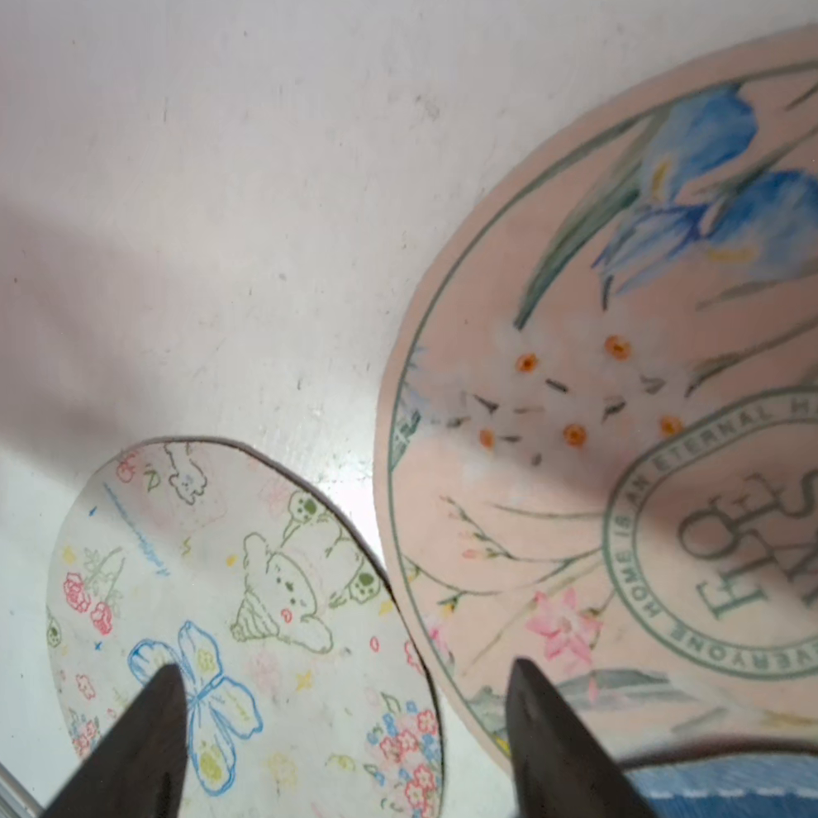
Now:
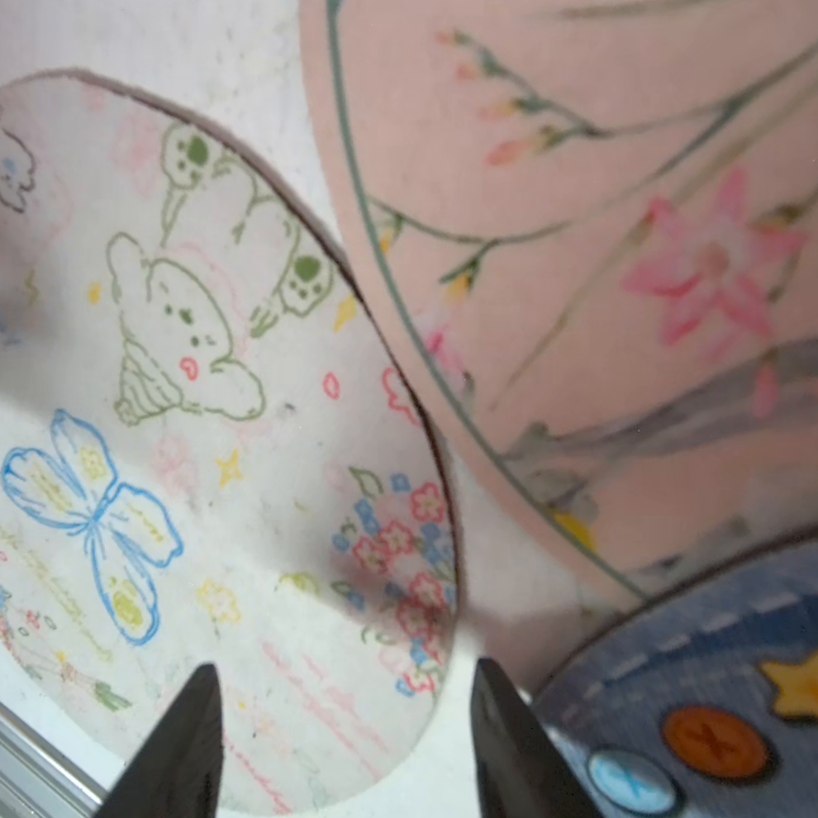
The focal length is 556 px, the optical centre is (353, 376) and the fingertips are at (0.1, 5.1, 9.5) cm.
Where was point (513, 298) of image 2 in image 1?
[474, 620]
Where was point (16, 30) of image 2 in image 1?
[208, 413]
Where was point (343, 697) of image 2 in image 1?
out of view
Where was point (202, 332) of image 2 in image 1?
[298, 597]
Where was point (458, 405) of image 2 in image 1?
[445, 668]
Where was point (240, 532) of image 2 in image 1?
[305, 723]
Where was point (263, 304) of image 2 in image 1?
[339, 591]
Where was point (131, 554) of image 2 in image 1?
[222, 726]
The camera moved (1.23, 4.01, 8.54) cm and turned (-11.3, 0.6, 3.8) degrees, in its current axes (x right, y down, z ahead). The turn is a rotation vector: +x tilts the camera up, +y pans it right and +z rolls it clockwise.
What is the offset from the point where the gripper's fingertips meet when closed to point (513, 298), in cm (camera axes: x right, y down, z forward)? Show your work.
Match in image 1: (474, 620)
Lens distortion: small, but non-square pixels can throw off triangulation
Estimated depth ≈ 8.0 cm
Right of the camera = (x − centre x) × depth / focal length = (513 − 353) × 8.0 / 556 = 2.3 cm
Down from the camera = (y − centre y) × depth / focal length = (298 − 376) × 8.0 / 556 = -1.1 cm
From the fingertips = (right, down, depth) − fingertips = (2.3, -1.1, 8.0) − (0.1, 5.1, 9.5) = (2.2, -6.2, -1.5) cm
Between the fingers? no
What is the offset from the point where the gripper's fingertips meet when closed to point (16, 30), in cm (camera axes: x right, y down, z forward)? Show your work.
Match in image 1: (208, 413)
Lens distortion: small, but non-square pixels can throw off triangulation
Estimated depth ≈ 10.5 cm
Right of the camera ≈ -6.4 cm
Down from the camera ≈ -6.1 cm
From the fingertips = (right, down, depth) − fingertips = (-6.4, -6.1, 10.5) − (0.1, 5.1, 9.5) = (-6.5, -11.2, 1.0) cm
Between the fingers? no
